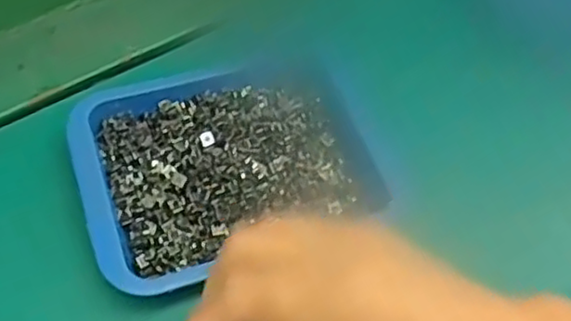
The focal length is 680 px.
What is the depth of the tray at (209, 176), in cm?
36.0
